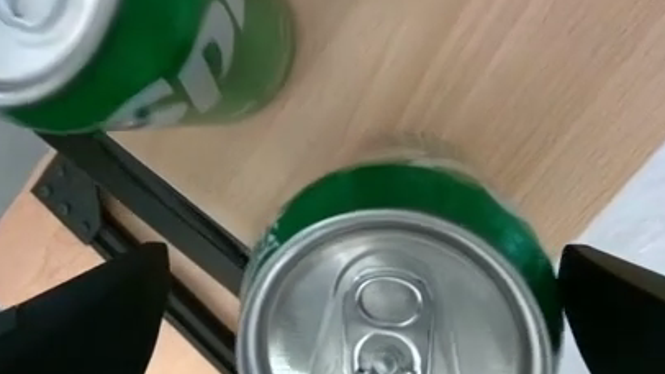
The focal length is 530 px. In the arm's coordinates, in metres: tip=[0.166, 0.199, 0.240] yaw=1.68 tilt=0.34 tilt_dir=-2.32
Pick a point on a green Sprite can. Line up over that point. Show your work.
Green Sprite can: at (398, 330)
Spot straight below the gripper: (356, 278)
Error right in the picture ≈ 0.010 m
Error up in the picture ≈ -0.003 m
Picture right, in the arm's axes = (cos(yaw), sin(yaw)) = (cos(1.68), sin(1.68)) = (-0.109, 0.994)
Picture up, in the arm's axes = (-sin(yaw), cos(yaw)) = (-0.994, -0.109)
Move = error right × picture right + error up × picture up = 0.010 × (-0.109, 0.994) + (-0.003) × (-0.994, -0.109) = (0.002, 0.010) m
Goal = tip + move = (0.166, 0.199) + (0.002, 0.010) = (0.168, 0.209) m
Length of the move = √(0.002² + 0.010²) = 0.010 m
Lined up to begin with (within 0.02 m)? 0.010 < 0.02, so yes
